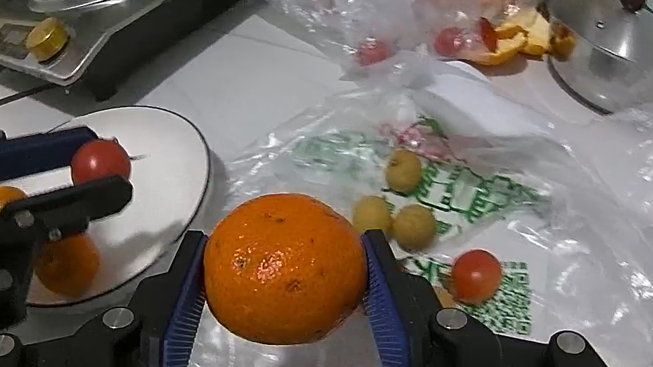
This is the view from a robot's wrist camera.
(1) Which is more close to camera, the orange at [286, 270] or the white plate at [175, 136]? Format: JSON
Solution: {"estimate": "orange"}
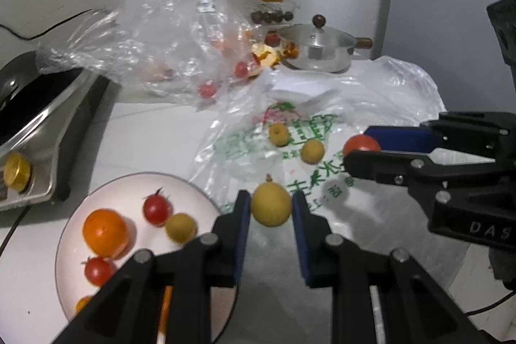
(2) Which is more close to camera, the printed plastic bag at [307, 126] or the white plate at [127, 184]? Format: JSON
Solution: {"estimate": "white plate"}
